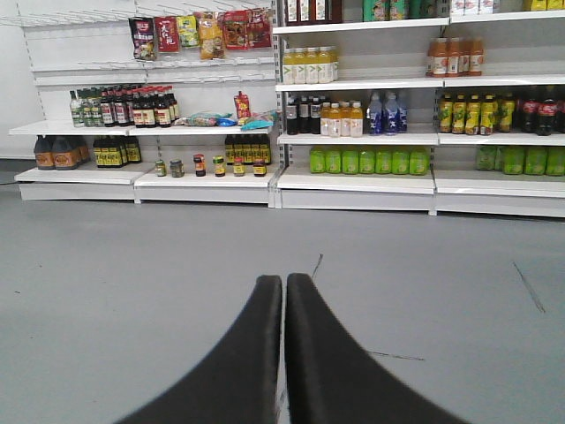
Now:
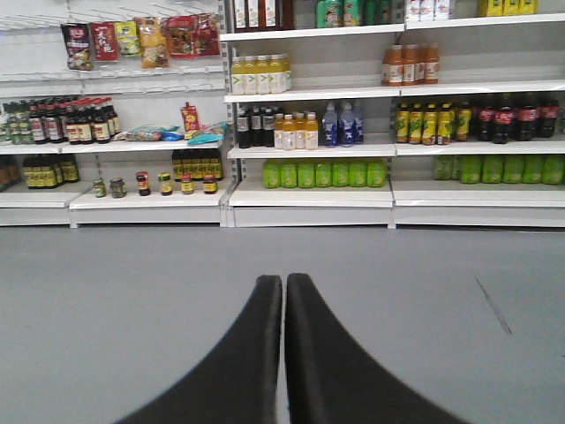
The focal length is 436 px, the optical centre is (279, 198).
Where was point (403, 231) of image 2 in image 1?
[444, 218]
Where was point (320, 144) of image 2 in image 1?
[364, 132]
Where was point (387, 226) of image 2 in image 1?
[428, 212]
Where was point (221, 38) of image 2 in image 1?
[273, 31]
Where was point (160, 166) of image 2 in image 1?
[214, 150]
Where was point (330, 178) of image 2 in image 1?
[373, 165]
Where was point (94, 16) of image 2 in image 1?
[160, 11]
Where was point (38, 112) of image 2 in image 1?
[108, 98]
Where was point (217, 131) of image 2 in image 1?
[267, 118]
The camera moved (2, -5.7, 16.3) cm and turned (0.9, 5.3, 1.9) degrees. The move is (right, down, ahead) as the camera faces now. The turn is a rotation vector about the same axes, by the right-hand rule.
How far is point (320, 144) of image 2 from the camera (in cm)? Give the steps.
In image 1: (364, 132)
Lens distortion: small
Corrected for the turn = (364, 132) rotated by (-0.9, -5.3, -1.9) degrees = (321, 138)
Shift in y = 138 - 144 = -6 px, too small to triangulate
Depth by eye ≈ 237.0 cm
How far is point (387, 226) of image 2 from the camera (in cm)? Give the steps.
In image 1: (428, 212)
Lens distortion: small
Corrected for the turn = (428, 212) rotated by (-0.9, -5.3, -1.9) degrees = (385, 214)
Shift in y = 214 - 226 = -12 px
Pixels from centre = 214 - 198 = 16 px
Depth = (focal length * move down - pixels from centre * move ahead) / shift = (436 * (-5.7) - 16 * 16.3) / (-12) = (-2485.2 - 260.8) / (-12) = -2746 / (-12) = 228.8 cm
